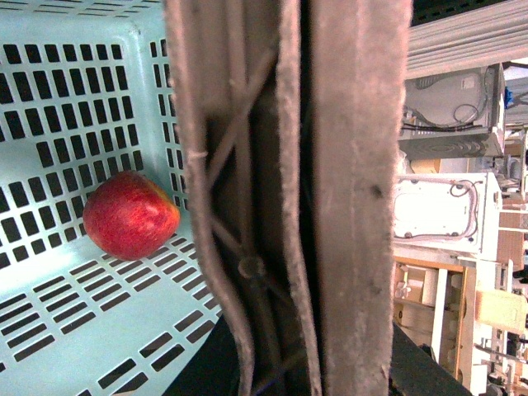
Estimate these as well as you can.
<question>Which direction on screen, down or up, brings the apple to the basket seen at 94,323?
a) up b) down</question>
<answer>b</answer>
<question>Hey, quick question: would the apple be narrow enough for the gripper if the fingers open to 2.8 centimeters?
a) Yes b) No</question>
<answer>b</answer>
